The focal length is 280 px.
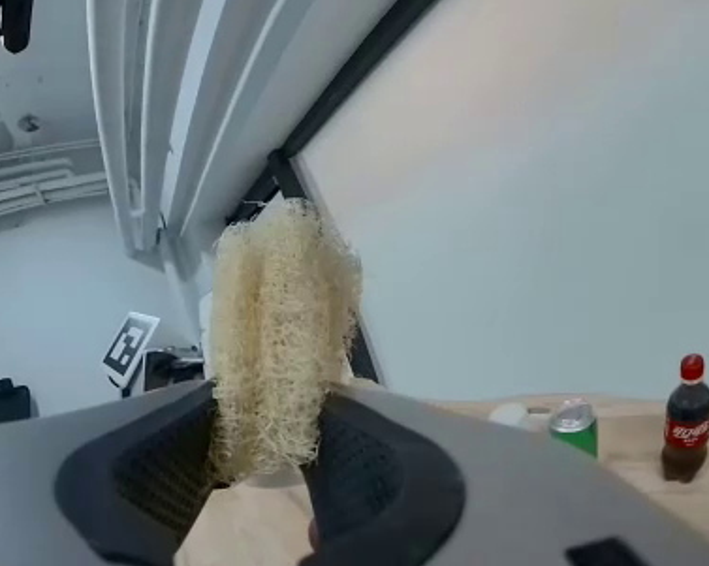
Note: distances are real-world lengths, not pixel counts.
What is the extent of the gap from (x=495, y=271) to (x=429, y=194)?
0.32 meters

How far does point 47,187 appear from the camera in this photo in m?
1.42

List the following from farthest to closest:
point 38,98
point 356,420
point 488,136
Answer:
1. point 38,98
2. point 488,136
3. point 356,420

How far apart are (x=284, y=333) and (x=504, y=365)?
1.03m

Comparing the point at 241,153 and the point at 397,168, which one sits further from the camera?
the point at 241,153

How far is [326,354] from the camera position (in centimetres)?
10.5

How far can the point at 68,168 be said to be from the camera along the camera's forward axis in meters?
1.53

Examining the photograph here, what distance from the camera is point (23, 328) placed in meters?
1.34

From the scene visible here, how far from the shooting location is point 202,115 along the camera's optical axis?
0.96m

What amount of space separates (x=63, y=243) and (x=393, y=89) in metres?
2.84

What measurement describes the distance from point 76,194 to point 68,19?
5.216ft

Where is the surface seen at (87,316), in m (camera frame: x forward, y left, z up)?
(1.717, 2.180, -0.379)

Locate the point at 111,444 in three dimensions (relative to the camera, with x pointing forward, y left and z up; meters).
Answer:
(0.049, 0.055, -0.043)

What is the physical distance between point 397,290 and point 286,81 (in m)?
0.89

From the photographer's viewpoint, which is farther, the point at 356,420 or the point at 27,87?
the point at 27,87

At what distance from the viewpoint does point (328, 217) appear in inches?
52.33

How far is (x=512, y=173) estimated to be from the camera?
746mm

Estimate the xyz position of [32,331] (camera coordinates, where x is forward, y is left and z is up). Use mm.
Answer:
(1391, 2552, -543)

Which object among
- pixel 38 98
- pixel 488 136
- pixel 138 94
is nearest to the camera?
pixel 488 136

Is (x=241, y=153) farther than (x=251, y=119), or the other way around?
(x=241, y=153)

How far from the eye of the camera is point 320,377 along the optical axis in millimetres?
103

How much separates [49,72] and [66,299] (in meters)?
1.89

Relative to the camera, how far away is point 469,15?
2.008 ft
